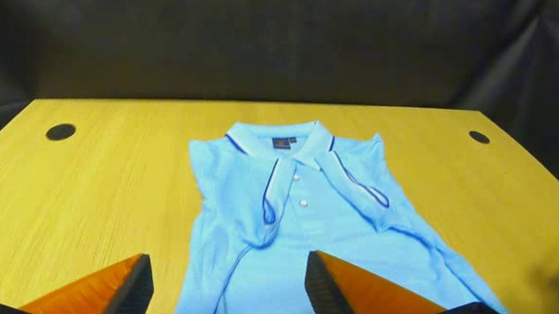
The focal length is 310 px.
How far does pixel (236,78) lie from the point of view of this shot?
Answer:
It's roughly 54.5cm from the lens.
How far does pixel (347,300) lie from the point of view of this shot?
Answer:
It's roughly 10.6cm from the lens.
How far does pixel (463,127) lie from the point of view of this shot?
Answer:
It's roughly 59.2cm from the lens.
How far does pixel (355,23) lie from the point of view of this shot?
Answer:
It's roughly 49.4cm from the lens.
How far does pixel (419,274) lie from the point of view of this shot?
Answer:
It's roughly 28.0cm from the lens.
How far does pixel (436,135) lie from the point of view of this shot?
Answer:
It's roughly 54.5cm from the lens.
